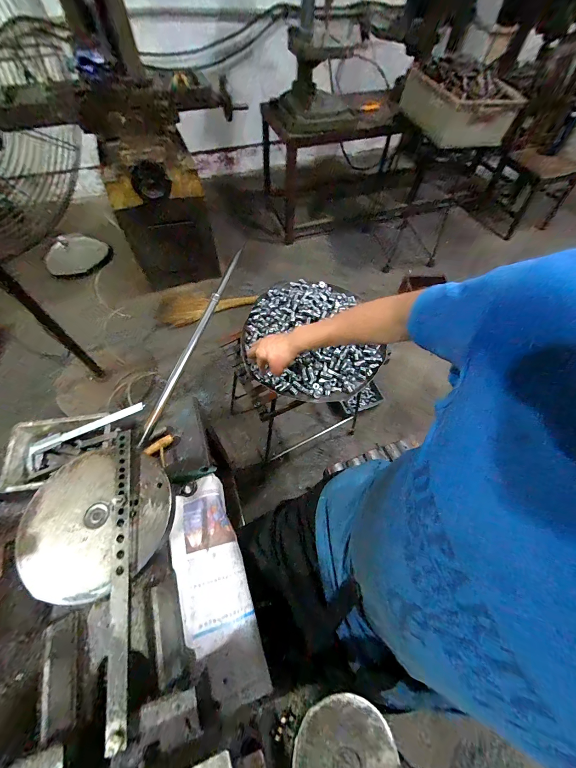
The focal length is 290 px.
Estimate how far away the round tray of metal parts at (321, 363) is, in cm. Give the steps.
Edge pixels: (240, 348), (386, 348)
Actual size ≈ 38.0 cm
Size in pixels = 386 - 240 = 146 px
Distance = focal length * actual size / size in pixels = 290 * 38.0 / 146 = 75.5 cm
